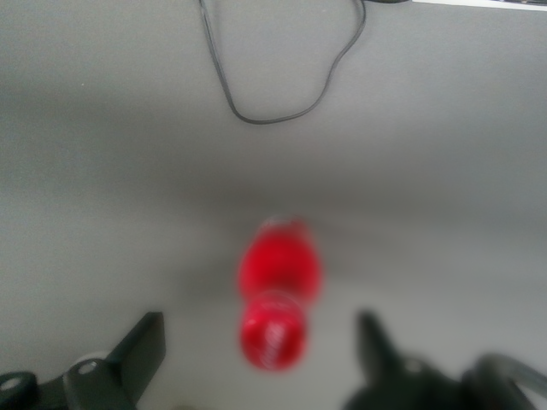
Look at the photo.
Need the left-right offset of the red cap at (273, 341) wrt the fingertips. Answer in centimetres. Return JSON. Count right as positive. {"right_cm": 0.9}
